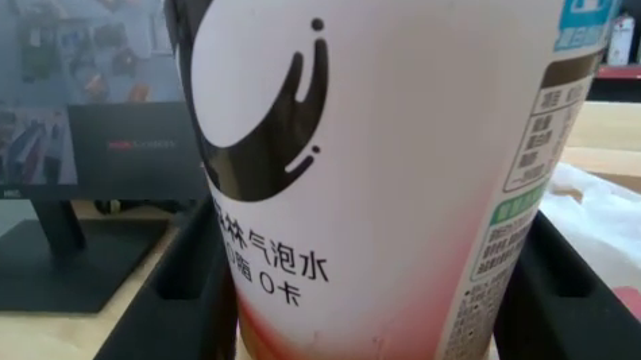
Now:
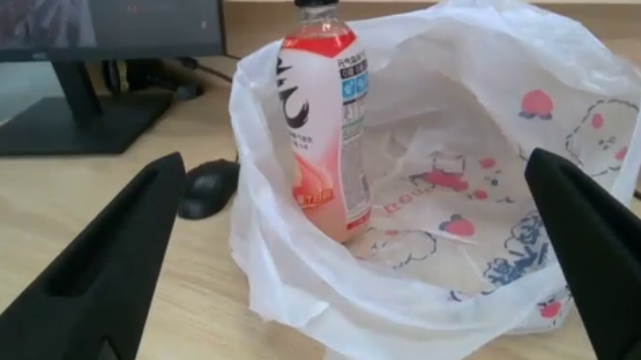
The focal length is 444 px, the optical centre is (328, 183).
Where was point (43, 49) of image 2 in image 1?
[17, 185]
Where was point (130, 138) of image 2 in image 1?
[112, 288]
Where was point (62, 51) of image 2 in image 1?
[39, 189]
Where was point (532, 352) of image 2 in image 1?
out of view
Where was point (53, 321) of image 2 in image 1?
on the gripper
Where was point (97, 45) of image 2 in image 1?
[78, 182]
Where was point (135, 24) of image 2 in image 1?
[123, 162]
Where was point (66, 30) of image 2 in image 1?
[45, 166]
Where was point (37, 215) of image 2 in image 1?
out of view
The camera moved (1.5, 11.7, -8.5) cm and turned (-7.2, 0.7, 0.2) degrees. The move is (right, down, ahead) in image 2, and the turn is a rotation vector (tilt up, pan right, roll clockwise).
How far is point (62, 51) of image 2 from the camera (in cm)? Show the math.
Same point in image 1: (39, 189)
Lens distortion: small
Without the rotation = (39, 189) rotated by (7.2, -0.7, -0.2) degrees = (29, 134)
Disparity in y = 134 - 51 = 83 px
Pixels from centre = 134 - 183 = -49 px
Depth = (focal length · move down - pixels from centre · move ahead) / disparity = (444 · 11.7 - (-49) · (-8.5)) / 83 = (5194.8 - 416.5) / 83 = 4778.3 / 83 = 57.6 cm
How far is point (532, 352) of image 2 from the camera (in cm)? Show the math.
Same point in image 1: out of view, so can't triangulate
Depth ≈ 28.7 cm
